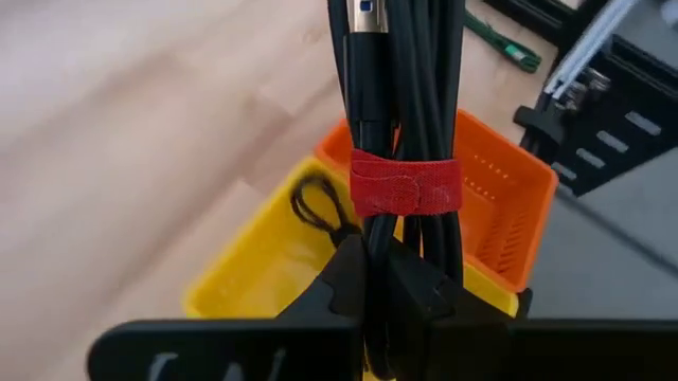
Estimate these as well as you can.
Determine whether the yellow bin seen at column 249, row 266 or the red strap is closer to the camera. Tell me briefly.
the red strap
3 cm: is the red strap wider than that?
nope
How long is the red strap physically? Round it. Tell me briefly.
Best guess, 3 cm.
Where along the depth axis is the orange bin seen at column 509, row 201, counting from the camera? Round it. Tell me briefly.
It's 29 cm away.
